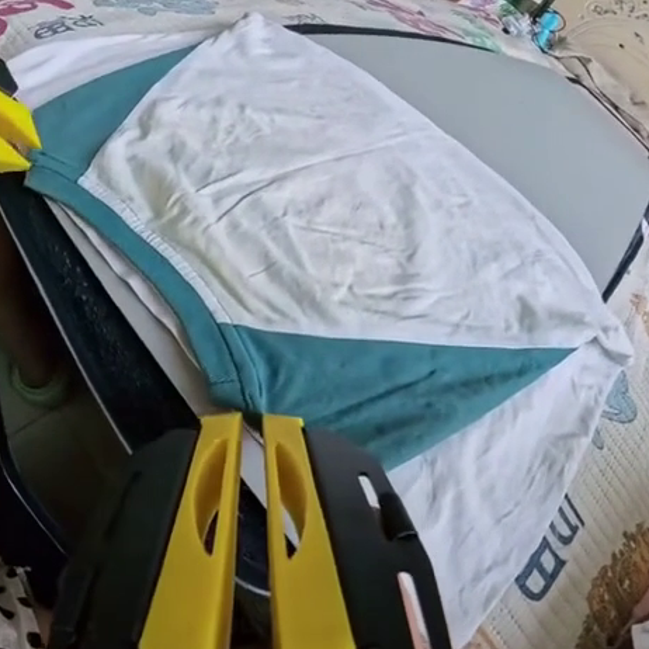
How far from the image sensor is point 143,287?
238mm

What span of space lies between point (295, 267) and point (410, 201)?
0.151m

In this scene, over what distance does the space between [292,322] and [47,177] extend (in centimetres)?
22.4

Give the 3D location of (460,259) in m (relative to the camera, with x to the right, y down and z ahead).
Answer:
(0.121, -0.061, 0.352)

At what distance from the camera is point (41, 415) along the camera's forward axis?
66.9cm

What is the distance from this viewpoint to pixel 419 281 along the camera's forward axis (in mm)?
321

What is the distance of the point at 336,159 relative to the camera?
14.48 inches

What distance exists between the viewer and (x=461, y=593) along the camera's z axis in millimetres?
222

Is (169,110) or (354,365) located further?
(169,110)

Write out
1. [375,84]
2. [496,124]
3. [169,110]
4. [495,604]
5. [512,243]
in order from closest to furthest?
[495,604]
[169,110]
[512,243]
[375,84]
[496,124]

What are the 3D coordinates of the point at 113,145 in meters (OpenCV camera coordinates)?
(-0.168, -0.161, 0.295)

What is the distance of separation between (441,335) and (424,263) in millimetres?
67

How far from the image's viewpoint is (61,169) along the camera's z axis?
10.39 inches

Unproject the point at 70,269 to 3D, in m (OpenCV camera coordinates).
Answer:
(-0.172, -0.047, 0.241)

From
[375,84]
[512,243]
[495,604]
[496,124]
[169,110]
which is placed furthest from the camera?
[496,124]

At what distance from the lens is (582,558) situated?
272 mm

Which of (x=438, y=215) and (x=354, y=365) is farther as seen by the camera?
(x=438, y=215)

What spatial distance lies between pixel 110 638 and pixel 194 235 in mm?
258

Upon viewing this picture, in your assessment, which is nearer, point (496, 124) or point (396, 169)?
point (396, 169)

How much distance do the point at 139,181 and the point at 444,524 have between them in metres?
0.330

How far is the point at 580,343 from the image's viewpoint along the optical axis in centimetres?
35.5

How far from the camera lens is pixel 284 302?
26.6 centimetres

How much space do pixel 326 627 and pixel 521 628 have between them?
0.291m
